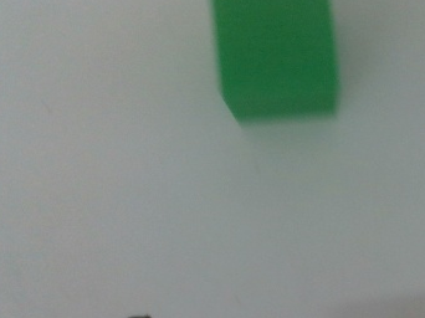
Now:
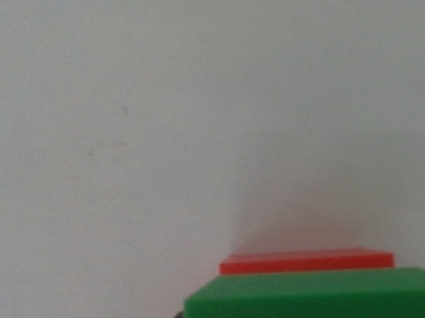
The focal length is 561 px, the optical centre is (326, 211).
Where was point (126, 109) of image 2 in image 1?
[253, 304]
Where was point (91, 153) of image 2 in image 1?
out of view
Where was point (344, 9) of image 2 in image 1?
[408, 208]
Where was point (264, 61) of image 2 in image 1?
[351, 256]
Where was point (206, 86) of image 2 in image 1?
[310, 279]
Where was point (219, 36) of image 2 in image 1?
[316, 241]
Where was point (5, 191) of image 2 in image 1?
out of view
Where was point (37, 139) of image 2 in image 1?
out of view
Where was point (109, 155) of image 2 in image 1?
out of view
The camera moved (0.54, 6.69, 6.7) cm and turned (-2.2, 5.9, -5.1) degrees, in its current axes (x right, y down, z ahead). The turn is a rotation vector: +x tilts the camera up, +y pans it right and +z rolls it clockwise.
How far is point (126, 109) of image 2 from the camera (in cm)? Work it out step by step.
Same point in image 1: (253, 304)
Lens distortion: small
Corrected for the turn = (253, 304) rotated by (2.2, -5.9, 5.1) degrees = (187, 274)
Parallax in y = 274 - 109 = 165 px
Pixels from centre = 274 - 211 = 63 px
Depth = (focal length · move down - pixels from centre · move ahead) / parallax = (561 · 6.69 - 63 · 6.7) / 165 = (3753.09 - 422.1) / 165 = 3330.99 / 165 = 20.2 cm
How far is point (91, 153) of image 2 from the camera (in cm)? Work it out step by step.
Same point in image 1: out of view, so can't triangulate
Estimated depth ≈ 20.1 cm
